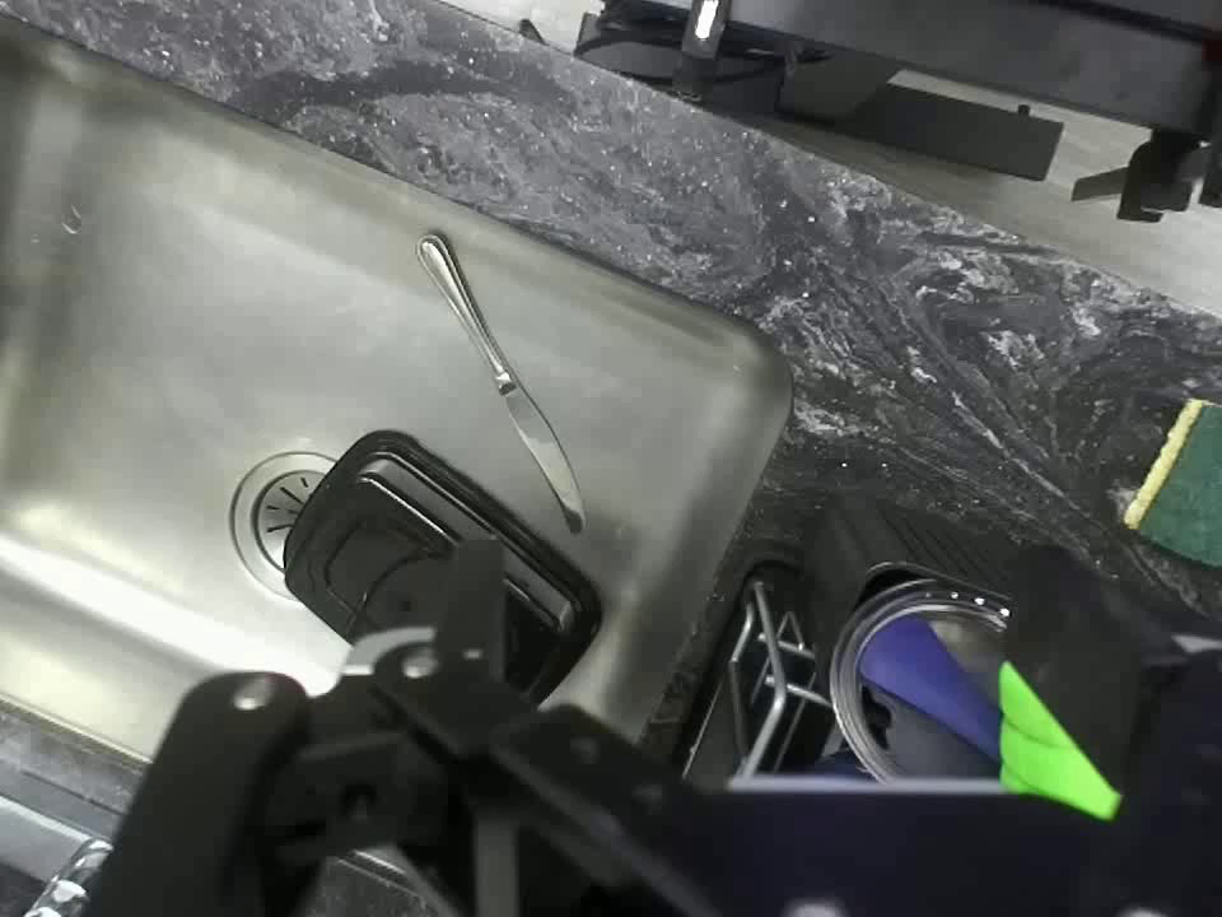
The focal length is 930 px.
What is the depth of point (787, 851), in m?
0.08
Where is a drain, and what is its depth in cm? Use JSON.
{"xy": [276, 485], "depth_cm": 68.2}
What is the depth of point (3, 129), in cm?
62.8
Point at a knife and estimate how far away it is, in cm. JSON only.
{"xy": [434, 252], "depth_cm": 62.6}
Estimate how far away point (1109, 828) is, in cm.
8.0
